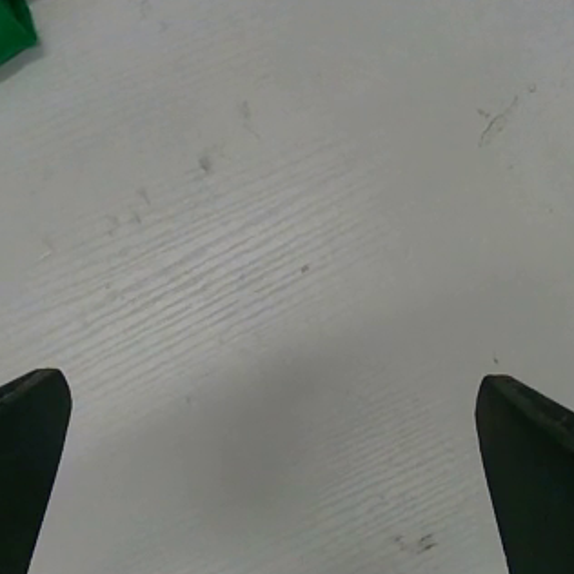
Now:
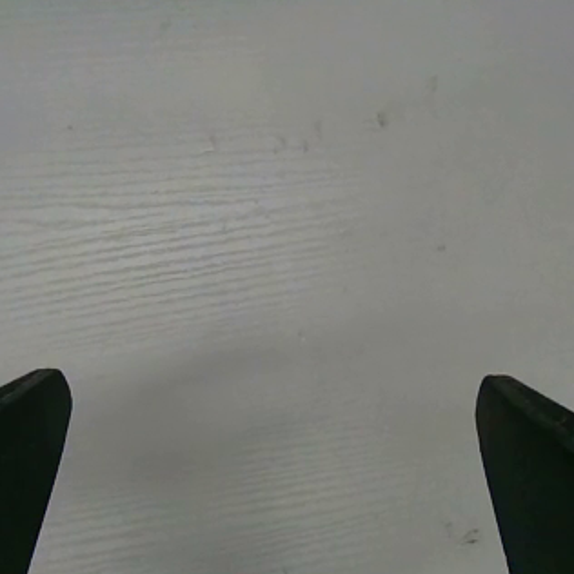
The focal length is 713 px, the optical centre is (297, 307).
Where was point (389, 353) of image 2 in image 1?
[284, 389]
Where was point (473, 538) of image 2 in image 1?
[429, 544]
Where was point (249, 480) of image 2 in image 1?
[184, 553]
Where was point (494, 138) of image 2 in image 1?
[326, 141]
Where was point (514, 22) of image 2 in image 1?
[310, 17]
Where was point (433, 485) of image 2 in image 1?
[370, 505]
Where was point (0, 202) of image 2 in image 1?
out of view
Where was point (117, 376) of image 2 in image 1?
hidden
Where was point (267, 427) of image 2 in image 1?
[186, 498]
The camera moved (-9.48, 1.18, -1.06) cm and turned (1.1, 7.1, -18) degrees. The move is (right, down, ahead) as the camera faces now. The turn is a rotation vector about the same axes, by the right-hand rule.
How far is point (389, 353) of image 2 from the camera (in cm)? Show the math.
In image 1: (284, 389)
Lens distortion: small
With the camera's turn undone = (284, 389) rotated by (-1.1, -7.1, 18) degrees = (169, 382)
Shift in x = 169 − 389 = -220 px
Pixels from centre = 169 − 297 = -128 px
Depth = (focal length × move right − pixels from centre × move ahead) / shift = (713 × (-9.48) − (-128) × (-1.06)) / (-220) = (-6759.24 − 135.68) / (-220) = -6894.92 / (-220) = 31.3 cm
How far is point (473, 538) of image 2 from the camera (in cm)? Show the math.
In image 1: (429, 544)
Lens distortion: small
With the camera's turn undone = (429, 544) rotated by (-1.1, -7.1, 18) degrees = (260, 572)
Shift in x = 260 − 473 = -213 px
Pixels from centre = 260 − 297 = -37 px
Depth = (focal length × move right − pixels from centre × move ahead) / shift = (713 × (-9.48) − (-37) × (-1.06)) / (-213) = (-6759.24 − 39.22) / (-213) = -6798.46 / (-213) = 31.9 cm
